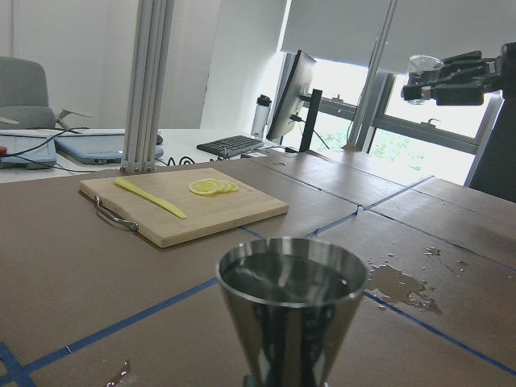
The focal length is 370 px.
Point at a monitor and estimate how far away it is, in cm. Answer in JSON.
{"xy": [296, 88], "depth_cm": 138.5}
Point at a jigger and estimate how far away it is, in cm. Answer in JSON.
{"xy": [284, 334], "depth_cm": 18.9}
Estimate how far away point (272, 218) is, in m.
0.738
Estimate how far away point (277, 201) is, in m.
0.795
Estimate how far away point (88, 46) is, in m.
2.576
